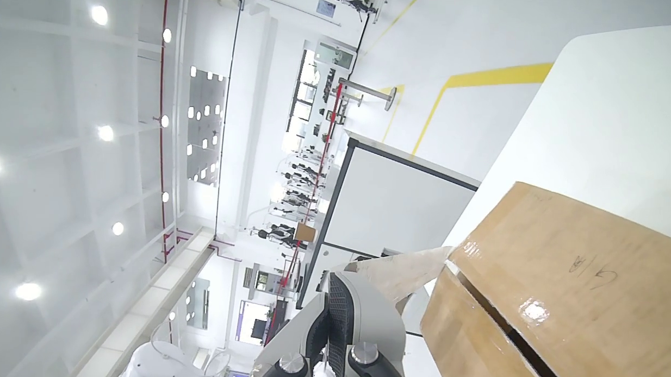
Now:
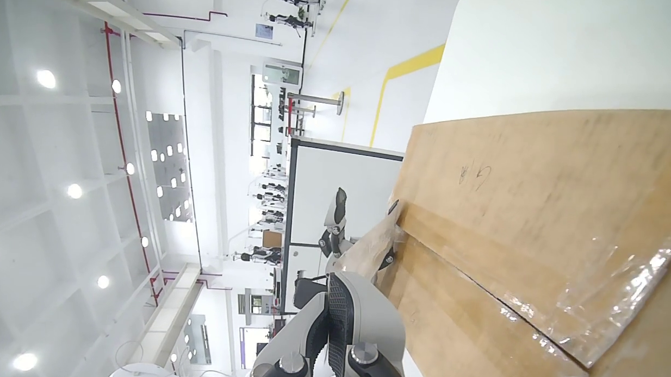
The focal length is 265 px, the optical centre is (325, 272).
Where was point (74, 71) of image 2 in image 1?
[129, 13]
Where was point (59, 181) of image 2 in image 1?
[93, 120]
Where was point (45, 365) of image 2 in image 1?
[47, 299]
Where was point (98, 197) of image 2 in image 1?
[128, 144]
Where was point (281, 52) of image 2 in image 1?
[339, 33]
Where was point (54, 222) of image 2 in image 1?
[81, 161]
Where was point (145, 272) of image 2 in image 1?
[160, 227]
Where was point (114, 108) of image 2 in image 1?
[160, 57]
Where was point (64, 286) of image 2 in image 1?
[80, 225]
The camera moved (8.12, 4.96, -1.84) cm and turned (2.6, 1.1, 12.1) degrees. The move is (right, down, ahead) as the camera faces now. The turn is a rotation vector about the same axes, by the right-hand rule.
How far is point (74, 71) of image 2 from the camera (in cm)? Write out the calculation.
Same point in image 1: (129, 13)
Lens distortion: too large to triangulate
Depth by eye ≈ 347.9 cm
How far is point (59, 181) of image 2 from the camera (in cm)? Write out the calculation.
Same point in image 1: (93, 120)
Lens distortion: too large to triangulate
Depth by eye ≈ 356.8 cm
